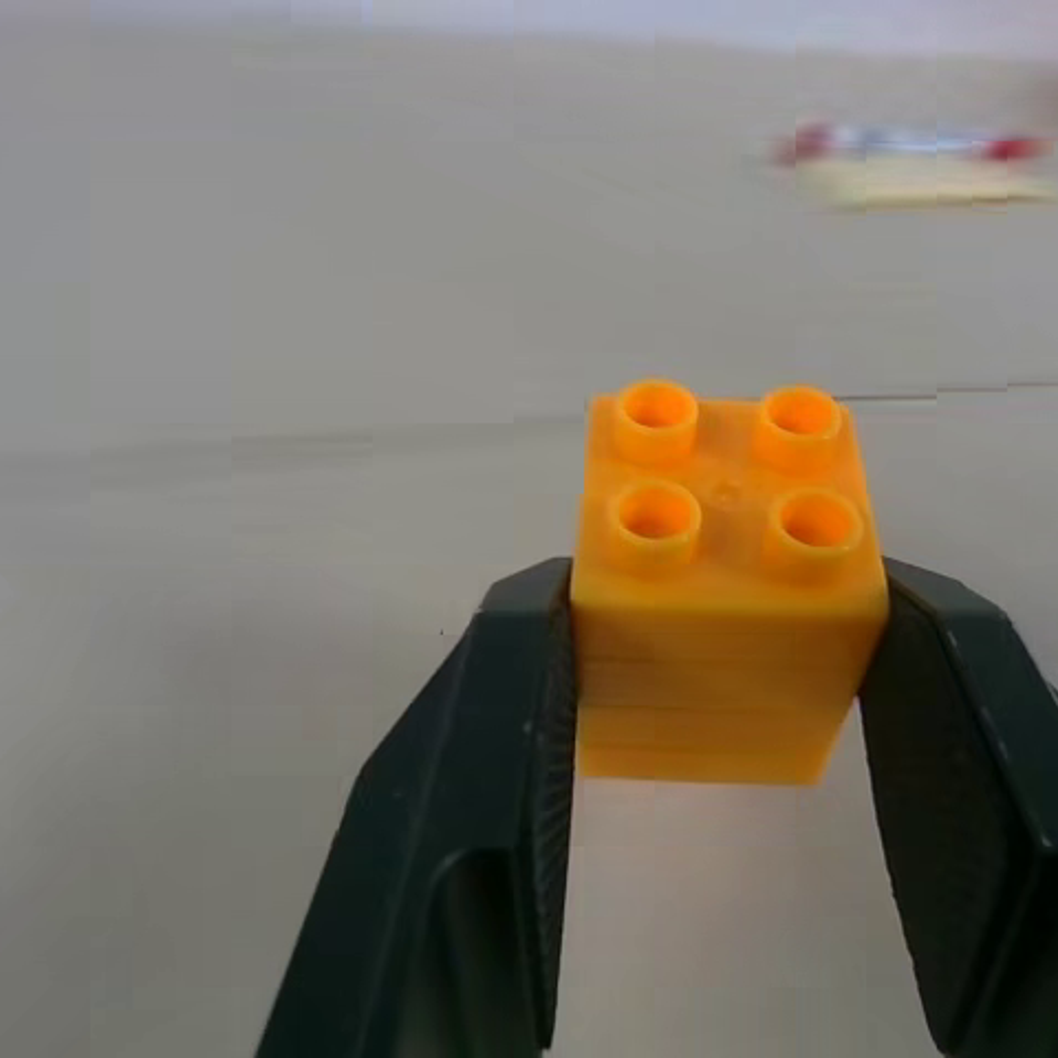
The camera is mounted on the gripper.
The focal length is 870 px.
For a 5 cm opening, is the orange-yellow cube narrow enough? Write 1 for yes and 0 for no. 1
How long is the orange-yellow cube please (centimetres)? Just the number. 4.5
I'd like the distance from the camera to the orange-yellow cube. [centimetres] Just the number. 8.6
